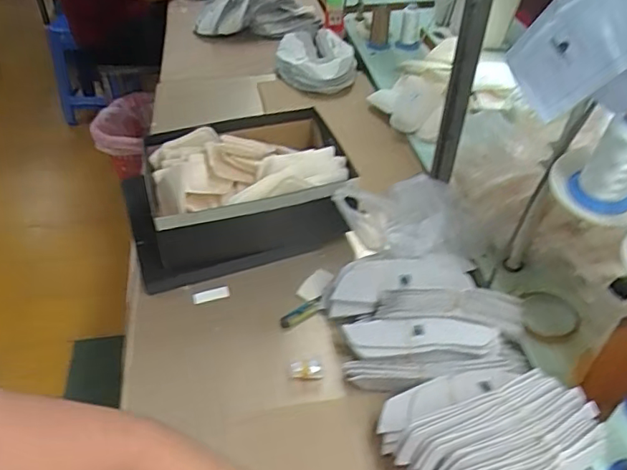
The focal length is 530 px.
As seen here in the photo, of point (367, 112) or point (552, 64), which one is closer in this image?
point (552, 64)

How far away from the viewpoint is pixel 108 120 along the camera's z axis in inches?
80.50

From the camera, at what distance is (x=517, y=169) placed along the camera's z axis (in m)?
0.83

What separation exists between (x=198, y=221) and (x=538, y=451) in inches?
20.98

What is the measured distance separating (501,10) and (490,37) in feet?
0.26

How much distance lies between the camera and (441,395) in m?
0.65

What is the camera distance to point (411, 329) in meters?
0.70

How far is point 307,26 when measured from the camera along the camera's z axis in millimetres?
1649

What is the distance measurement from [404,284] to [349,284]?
7.8 centimetres

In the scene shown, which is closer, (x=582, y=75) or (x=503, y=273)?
(x=582, y=75)

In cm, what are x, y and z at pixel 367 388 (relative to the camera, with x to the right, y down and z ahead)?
(7.1, 20.1, 70.2)

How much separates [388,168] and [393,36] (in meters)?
0.54

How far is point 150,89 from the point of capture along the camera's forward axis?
198.9cm

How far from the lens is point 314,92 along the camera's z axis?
1.29 m

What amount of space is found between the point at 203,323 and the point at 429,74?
0.73 meters

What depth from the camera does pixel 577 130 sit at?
0.67m

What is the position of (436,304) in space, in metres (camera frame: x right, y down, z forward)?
(0.160, 0.092, 0.707)

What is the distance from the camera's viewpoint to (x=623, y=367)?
59.0 cm

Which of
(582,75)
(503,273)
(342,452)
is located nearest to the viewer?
(582,75)

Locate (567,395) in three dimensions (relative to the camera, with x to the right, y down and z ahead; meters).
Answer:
(0.273, 0.173, 0.584)

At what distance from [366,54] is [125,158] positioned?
3.080 feet

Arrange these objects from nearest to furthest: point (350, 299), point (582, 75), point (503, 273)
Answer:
point (582, 75) < point (350, 299) < point (503, 273)
